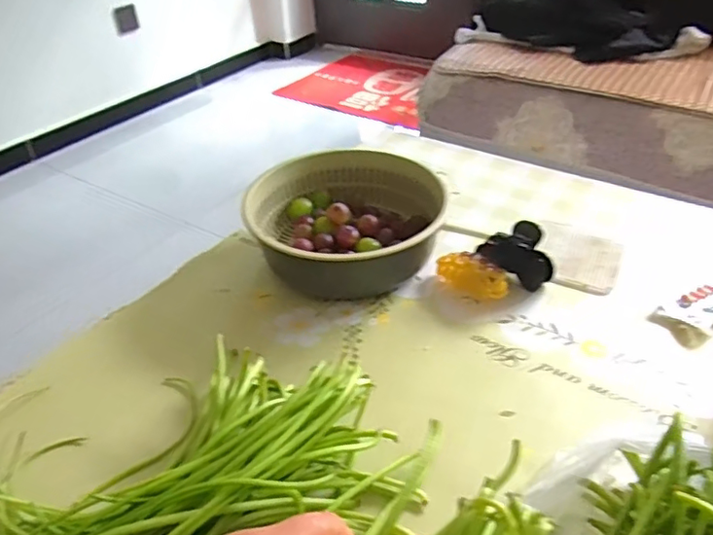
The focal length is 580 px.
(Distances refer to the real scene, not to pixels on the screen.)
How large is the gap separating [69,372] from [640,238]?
0.640m

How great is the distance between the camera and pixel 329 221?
67.8 cm

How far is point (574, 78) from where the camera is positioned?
48.90 inches

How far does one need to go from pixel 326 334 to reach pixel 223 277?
0.147m

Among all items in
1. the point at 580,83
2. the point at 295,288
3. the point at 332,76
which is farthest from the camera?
the point at 332,76

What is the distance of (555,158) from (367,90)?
146.4cm

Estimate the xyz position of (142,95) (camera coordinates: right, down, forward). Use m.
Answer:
(-0.869, -0.697, 2.346)

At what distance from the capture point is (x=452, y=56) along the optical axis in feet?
4.635

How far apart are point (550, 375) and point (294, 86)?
228.0cm

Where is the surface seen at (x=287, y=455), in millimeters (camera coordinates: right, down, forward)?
(-48, 131, 403)

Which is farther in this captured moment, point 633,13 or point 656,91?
point 633,13

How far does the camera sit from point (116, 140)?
7.045 feet

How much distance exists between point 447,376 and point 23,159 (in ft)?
6.106

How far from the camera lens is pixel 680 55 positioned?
4.389 feet

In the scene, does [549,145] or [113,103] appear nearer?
[549,145]

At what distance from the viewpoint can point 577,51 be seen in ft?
4.395

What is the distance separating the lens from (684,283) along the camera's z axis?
609mm

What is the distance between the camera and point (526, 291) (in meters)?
0.615

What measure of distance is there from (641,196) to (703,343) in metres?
0.315

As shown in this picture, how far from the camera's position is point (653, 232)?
70.5cm

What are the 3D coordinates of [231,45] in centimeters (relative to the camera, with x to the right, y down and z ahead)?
(-58.8, -105.0, 272.8)

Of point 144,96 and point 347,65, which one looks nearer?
point 144,96

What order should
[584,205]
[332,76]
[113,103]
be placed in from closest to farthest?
1. [584,205]
2. [113,103]
3. [332,76]
